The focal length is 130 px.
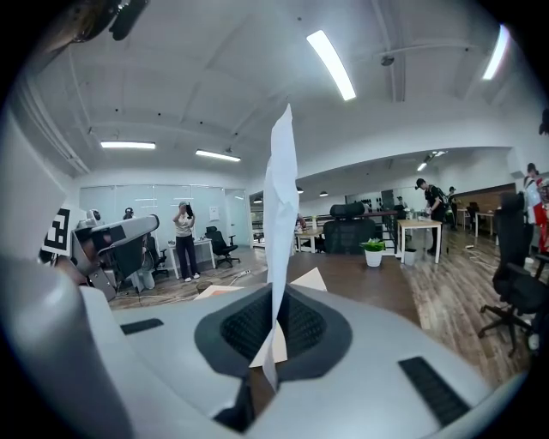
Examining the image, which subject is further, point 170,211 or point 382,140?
point 170,211

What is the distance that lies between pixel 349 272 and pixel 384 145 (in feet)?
9.573

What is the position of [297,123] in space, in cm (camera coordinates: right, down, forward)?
(54.8, -273.7, 312.9)

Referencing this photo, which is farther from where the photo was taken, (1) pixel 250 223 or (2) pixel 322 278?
(1) pixel 250 223

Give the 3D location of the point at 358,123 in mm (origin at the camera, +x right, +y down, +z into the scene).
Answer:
(1854, -2221, 2258)

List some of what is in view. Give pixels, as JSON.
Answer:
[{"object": "sheet", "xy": [280, 214]}]

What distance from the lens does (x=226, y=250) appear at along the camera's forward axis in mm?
3019

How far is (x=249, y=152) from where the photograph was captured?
168.95 inches

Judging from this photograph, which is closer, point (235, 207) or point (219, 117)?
point (219, 117)

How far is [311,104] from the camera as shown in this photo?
2.407 metres

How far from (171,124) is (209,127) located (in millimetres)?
982

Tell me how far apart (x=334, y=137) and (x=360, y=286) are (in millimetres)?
3348

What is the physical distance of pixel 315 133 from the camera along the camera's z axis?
299.6 cm

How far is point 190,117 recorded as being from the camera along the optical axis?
2254 mm

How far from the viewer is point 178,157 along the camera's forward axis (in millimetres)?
3163

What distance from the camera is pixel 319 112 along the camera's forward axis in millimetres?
2681

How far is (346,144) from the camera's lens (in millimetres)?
2551

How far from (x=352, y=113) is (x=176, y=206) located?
16.968 feet
